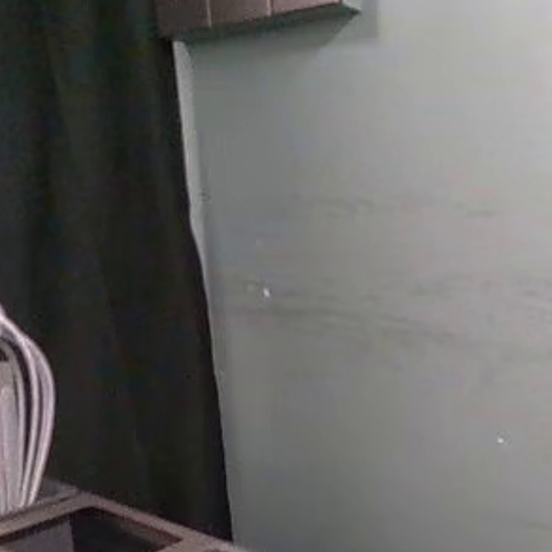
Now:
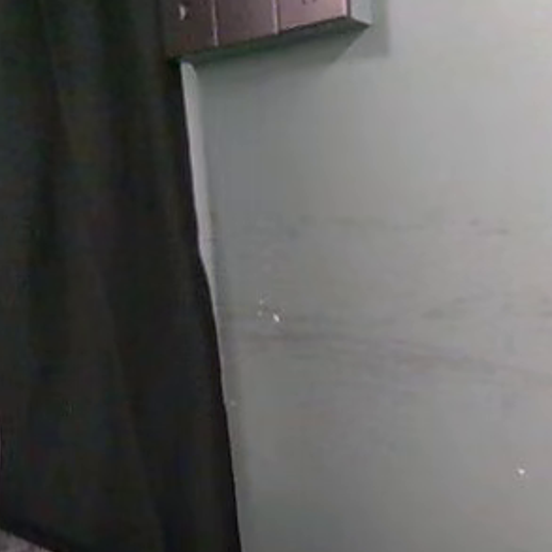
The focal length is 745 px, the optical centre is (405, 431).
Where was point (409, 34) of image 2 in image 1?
[399, 22]
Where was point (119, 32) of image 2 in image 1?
[114, 12]
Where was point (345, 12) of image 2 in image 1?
out of view
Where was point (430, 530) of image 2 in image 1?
[413, 496]
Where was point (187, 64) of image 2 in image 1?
[180, 43]
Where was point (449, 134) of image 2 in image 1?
[435, 119]
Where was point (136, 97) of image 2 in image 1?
[131, 75]
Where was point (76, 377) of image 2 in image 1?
[72, 348]
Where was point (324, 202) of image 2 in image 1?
[315, 182]
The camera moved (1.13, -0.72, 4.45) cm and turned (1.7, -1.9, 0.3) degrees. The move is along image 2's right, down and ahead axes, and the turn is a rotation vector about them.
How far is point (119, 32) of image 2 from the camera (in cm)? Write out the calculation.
Match in image 1: (114, 12)
Lens distortion: too large to triangulate
Estimated depth ≈ 81.2 cm
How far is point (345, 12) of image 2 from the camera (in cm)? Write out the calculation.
Match in image 1: out of view, so can't triangulate
Estimated depth ≈ 69.4 cm
